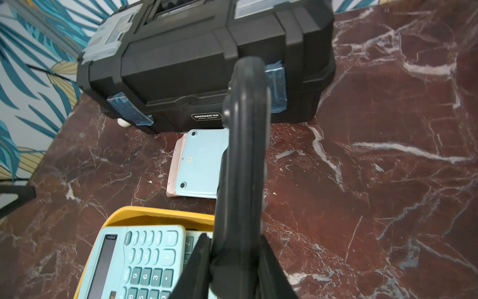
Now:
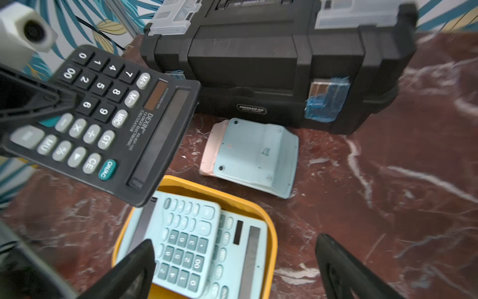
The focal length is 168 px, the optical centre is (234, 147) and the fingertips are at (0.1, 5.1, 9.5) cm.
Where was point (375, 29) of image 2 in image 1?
[289, 5]
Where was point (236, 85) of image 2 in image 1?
[180, 95]
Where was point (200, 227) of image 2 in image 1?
[163, 257]
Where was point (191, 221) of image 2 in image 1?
[154, 252]
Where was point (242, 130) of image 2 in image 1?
[201, 141]
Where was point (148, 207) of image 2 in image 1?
[107, 247]
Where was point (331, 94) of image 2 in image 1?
[270, 82]
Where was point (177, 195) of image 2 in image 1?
[138, 226]
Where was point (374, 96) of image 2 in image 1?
[312, 75]
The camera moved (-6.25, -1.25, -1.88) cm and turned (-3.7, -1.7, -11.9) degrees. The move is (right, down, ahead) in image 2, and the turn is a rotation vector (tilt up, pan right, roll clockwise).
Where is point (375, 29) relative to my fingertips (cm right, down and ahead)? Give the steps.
Match in image 1: (289, 5)
Lens distortion: small
With the camera's turn undone = (289, 5) rotated by (3.7, 1.7, 11.9) degrees = (329, 0)
Shift in x = 329 - 375 = -46 px
Pixels from centre = 329 - 234 = 95 px
Depth = (focal length × move right - pixels from centre × move ahead) / shift = (168 × (-6.25) - 95 × (-1.88)) / (-46) = (-1050 - (-178.6)) / (-46) = -871.4 / (-46) = 18.9 cm
Right of the camera ≈ 15.9 cm
Down from the camera ≈ -12.4 cm
From the fingertips = (right, down, depth) - fingertips = (15.9, -12.4, 18.9) - (0.1, 5.1, 9.5) = (15.8, -17.5, 9.4) cm
Between the fingers? no
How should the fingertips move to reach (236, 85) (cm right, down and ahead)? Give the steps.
Match in image 1: (180, 95)
Lens distortion: small
With the camera's turn undone = (180, 95) rotated by (3.7, 1.7, 11.9) degrees = (197, 74)
Shift in x = 197 - 236 = -39 px
Pixels from centre = 197 - 234 = -37 px
Depth = (focal length × move right - pixels from centre × move ahead) / shift = (168 × (-6.25) - (-37) × (-1.88)) / (-39) = (-1050 - 69.56) / (-39) = -1119.56 / (-39) = 28.7 cm
Right of the camera ≈ 0.3 cm
Down from the camera ≈ -9.9 cm
From the fingertips = (right, down, depth) - fingertips = (0.3, -9.9, 28.7) - (0.1, 5.1, 9.5) = (0.2, -15.0, 19.2) cm
Between the fingers? no
